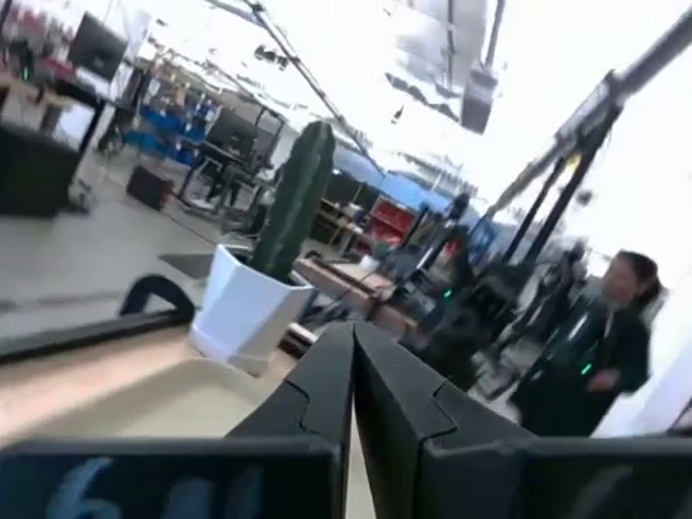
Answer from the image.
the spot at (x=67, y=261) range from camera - 2.9 metres.
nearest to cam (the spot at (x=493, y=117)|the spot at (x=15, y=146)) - The spot at (x=15, y=146).
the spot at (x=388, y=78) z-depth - 5.4 metres.
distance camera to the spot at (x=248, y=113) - 5.5 metres.
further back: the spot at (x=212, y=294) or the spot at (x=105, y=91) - The spot at (x=105, y=91).
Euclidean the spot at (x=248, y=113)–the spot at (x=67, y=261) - 3.2 metres.
